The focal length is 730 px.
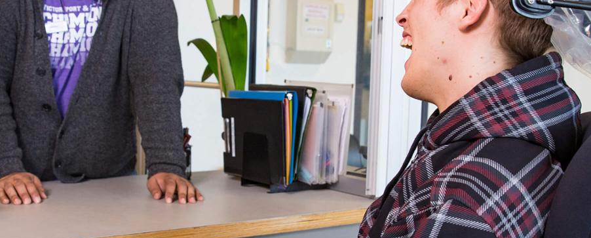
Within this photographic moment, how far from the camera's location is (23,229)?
4.69ft

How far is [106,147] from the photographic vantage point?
2.11m

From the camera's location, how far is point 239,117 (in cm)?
213

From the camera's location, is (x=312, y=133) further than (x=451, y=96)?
Yes

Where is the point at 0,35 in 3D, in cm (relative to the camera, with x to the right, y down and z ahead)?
(-79, -22, 191)

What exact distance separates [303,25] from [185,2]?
1.81ft

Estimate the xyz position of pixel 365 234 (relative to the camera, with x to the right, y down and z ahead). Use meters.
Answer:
(0.10, 0.17, 1.07)

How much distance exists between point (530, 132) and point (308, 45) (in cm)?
226

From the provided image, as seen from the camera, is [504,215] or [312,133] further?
[312,133]

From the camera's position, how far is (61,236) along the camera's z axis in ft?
4.54

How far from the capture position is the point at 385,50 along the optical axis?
1.97 m

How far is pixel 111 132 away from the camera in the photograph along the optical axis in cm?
211

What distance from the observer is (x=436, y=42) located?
1.07 metres

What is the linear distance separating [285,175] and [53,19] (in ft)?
2.55

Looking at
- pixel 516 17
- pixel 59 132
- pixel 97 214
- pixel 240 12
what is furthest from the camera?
pixel 240 12

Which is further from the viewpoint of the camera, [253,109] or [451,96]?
[253,109]

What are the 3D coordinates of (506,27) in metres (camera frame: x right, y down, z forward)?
(0.30, -0.13, 1.04)

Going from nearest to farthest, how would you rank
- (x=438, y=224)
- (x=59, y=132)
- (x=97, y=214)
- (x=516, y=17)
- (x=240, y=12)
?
1. (x=438, y=224)
2. (x=516, y=17)
3. (x=97, y=214)
4. (x=59, y=132)
5. (x=240, y=12)

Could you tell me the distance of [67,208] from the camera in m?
1.65

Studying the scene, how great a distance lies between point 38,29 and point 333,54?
1.30m

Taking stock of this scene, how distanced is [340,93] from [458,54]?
1.01 meters

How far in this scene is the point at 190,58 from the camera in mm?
3343

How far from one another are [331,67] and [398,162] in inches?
33.9
